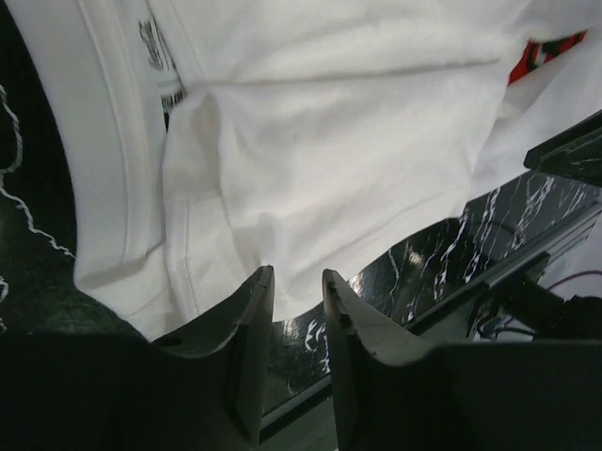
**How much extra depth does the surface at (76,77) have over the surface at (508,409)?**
~100mm

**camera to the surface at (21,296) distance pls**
~154mm

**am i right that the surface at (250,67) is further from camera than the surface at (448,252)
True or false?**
false

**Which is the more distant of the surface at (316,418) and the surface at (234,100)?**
the surface at (316,418)

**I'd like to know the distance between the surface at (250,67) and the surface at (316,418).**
~348mm

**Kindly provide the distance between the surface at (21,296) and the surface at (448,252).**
~354mm

